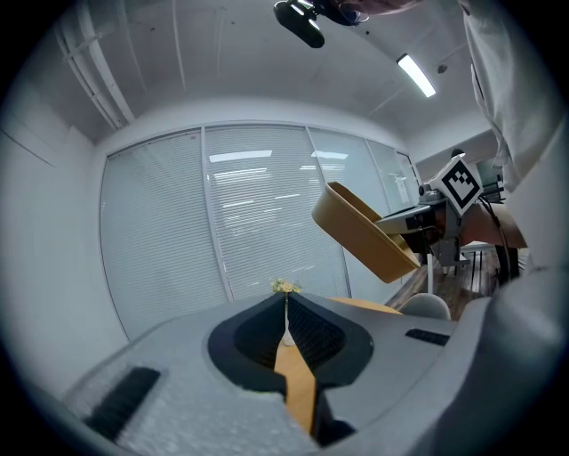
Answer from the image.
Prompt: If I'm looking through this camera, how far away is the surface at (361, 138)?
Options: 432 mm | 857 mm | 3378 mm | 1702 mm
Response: 1702 mm

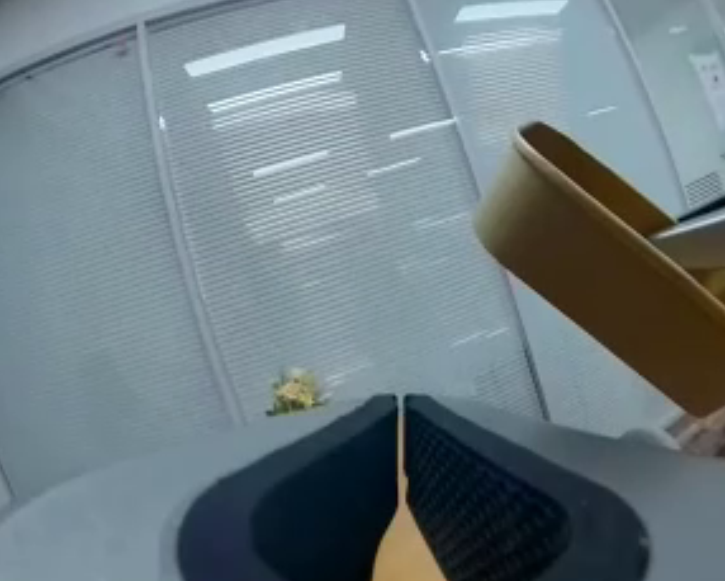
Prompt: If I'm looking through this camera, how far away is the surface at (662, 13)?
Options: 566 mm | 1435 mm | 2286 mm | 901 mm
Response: 1435 mm

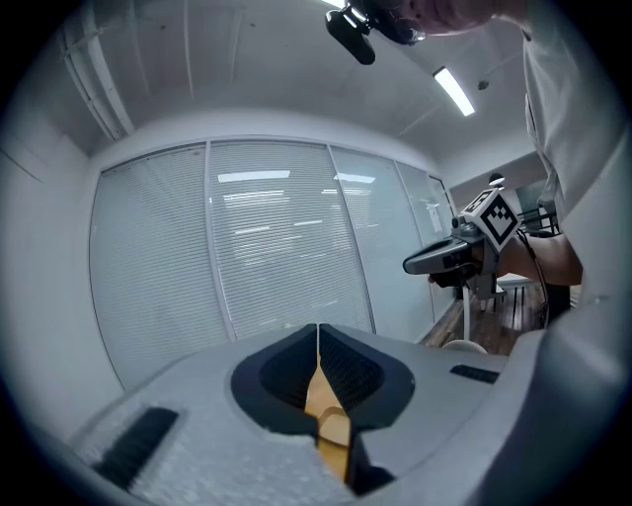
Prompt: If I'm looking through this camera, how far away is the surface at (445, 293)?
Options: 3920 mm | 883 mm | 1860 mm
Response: 1860 mm

